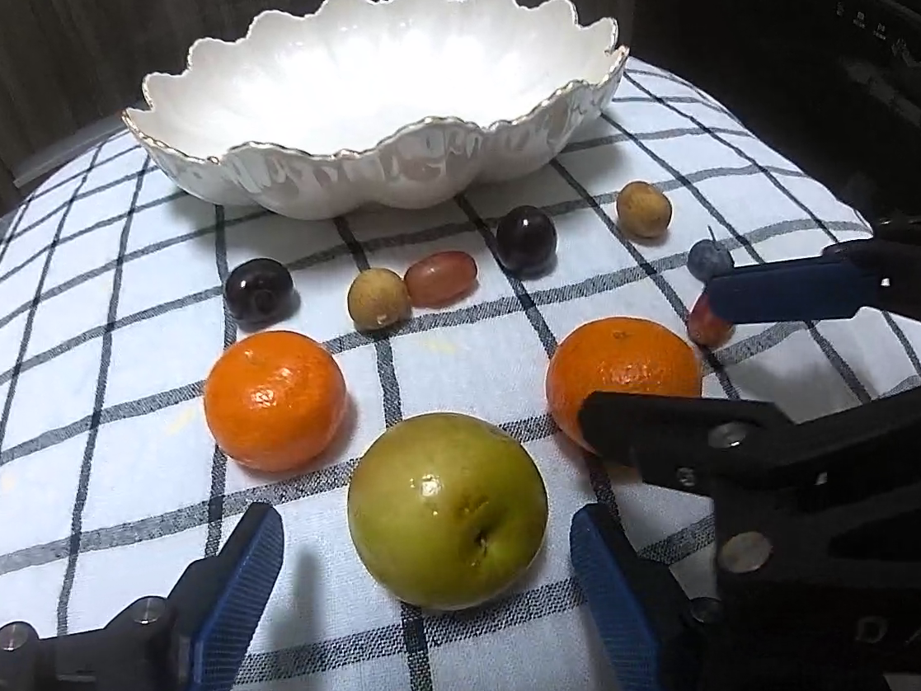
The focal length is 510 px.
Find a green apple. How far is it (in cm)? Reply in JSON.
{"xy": [448, 510], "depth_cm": 10.0}
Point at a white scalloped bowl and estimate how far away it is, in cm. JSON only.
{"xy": [185, 108], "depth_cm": 25.9}
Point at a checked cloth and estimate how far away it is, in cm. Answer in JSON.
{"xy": [102, 479], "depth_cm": 15.8}
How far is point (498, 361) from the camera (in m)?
0.18
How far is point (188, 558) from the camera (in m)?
0.14
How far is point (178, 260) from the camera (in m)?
0.23
